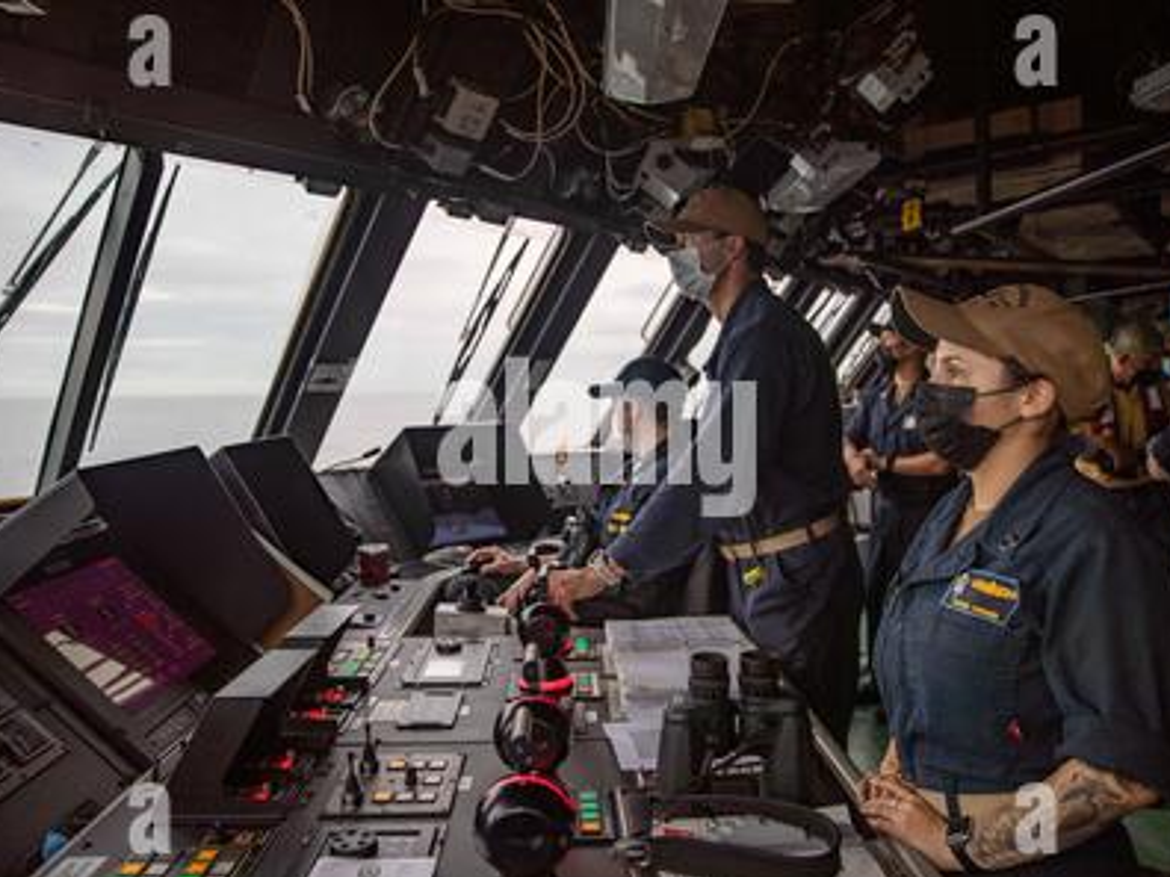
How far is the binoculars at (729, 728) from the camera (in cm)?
120.1
